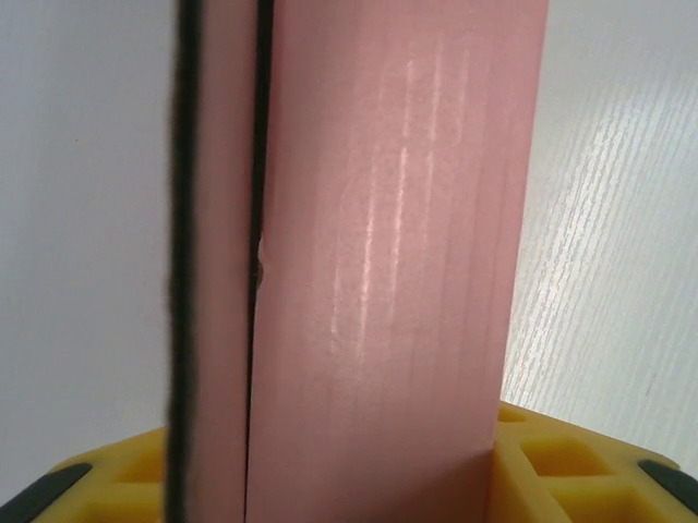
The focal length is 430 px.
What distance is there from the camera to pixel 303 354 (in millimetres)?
62

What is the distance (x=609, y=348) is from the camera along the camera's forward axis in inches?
6.52

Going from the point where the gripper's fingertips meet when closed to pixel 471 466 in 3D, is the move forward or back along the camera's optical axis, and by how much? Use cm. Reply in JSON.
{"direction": "back", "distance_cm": 2.6}

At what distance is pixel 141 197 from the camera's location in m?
0.160

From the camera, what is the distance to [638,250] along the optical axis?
162 millimetres

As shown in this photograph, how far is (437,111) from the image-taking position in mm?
60

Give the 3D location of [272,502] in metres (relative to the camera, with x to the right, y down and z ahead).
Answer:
(-0.011, 0.037, 0.065)

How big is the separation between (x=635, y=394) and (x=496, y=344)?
0.142m

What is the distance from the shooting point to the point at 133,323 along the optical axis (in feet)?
0.539

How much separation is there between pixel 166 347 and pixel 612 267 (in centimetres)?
17.5

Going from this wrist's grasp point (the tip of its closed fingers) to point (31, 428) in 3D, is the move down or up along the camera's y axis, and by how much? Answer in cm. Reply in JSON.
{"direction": "down", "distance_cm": 3.2}

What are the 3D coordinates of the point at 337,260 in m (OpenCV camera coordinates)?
(-0.001, 0.000, 0.061)

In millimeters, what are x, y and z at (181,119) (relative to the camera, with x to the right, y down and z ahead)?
(-60, -52, 157)

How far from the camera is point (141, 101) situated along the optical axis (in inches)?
6.17

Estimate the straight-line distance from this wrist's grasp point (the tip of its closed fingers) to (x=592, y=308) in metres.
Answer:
0.119

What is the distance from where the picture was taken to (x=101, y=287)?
0.535ft

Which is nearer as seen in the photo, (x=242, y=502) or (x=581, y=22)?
(x=242, y=502)

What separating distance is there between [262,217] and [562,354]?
14.8 cm

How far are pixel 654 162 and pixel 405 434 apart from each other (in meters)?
0.156

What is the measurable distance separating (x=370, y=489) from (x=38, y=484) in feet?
0.157

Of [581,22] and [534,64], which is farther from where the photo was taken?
[581,22]

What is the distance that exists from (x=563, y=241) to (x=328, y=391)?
13.3 centimetres

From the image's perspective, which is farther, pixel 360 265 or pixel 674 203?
pixel 674 203

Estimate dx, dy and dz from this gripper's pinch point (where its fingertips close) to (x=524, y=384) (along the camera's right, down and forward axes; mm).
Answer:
(68, 14, 74)

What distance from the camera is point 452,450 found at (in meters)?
0.066
